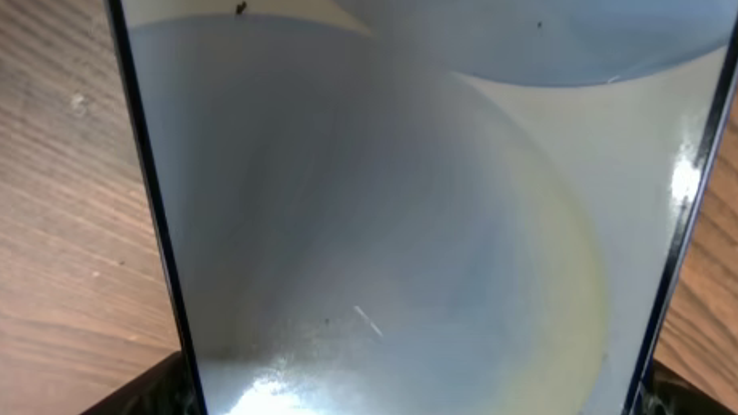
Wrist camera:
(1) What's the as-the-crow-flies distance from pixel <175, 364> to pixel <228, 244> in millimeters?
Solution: 26 millimeters
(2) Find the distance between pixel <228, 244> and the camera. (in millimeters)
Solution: 78 millimeters
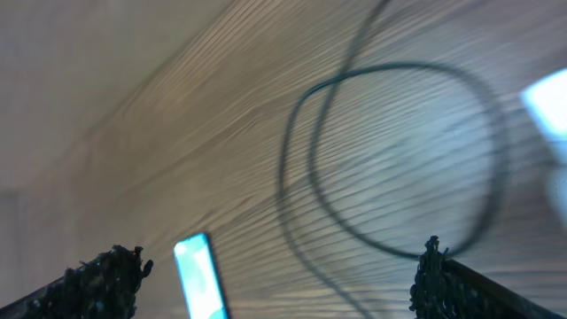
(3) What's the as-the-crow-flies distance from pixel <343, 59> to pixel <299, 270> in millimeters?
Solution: 232 millimeters
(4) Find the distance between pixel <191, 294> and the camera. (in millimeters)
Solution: 405 millimeters
